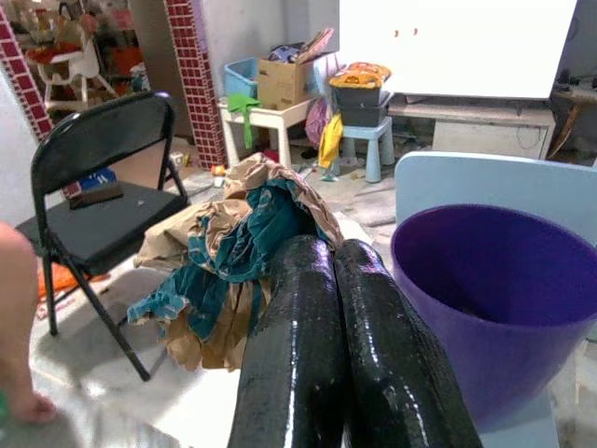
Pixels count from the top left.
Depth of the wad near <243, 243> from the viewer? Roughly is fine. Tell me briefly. It's 11 cm away.
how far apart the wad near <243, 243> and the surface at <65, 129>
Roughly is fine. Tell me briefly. ~86 cm
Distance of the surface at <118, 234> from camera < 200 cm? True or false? True.
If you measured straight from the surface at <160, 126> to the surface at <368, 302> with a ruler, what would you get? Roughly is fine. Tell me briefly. They're about 113 cm apart.
